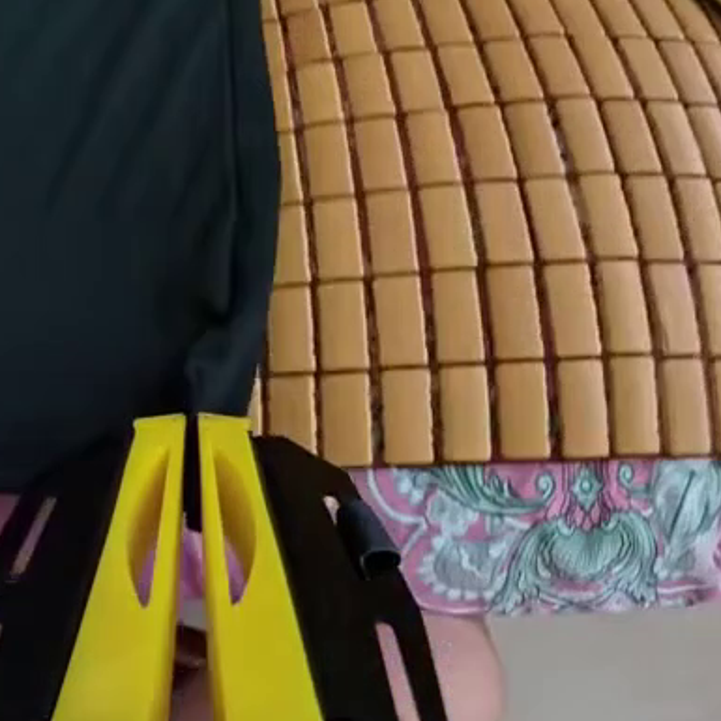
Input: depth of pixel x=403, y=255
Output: 225 mm
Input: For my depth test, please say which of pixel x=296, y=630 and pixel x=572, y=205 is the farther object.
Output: pixel x=572, y=205
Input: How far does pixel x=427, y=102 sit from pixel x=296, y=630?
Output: 234 mm
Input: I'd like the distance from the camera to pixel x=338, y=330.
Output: 222 mm
